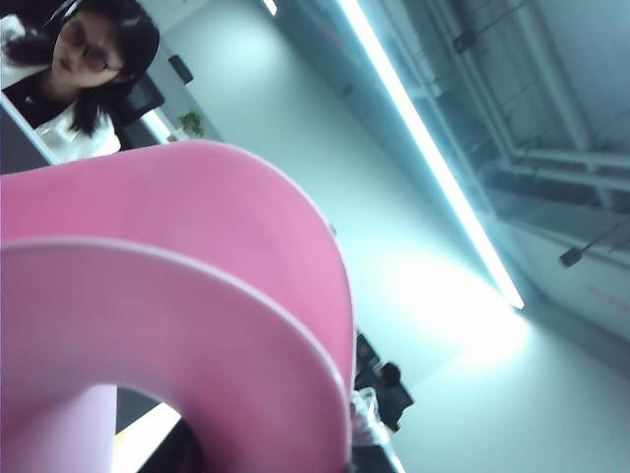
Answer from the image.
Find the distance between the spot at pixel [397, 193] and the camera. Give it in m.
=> 4.13 m or so.
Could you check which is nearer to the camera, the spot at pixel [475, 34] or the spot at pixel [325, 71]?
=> The spot at pixel [475, 34] is nearer the lens.
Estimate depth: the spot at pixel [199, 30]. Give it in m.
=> It's about 4.27 m away.
